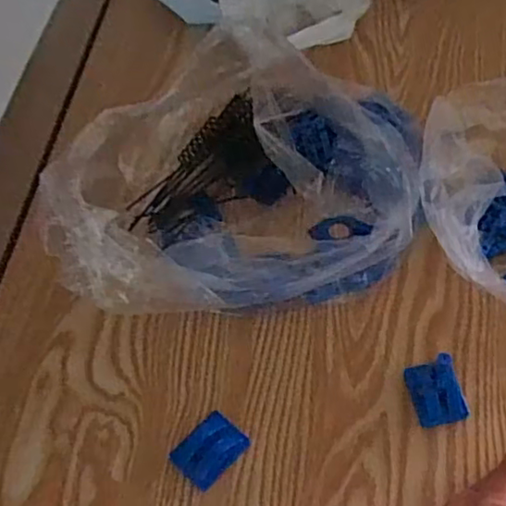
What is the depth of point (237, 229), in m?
0.42
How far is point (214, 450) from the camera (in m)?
0.41
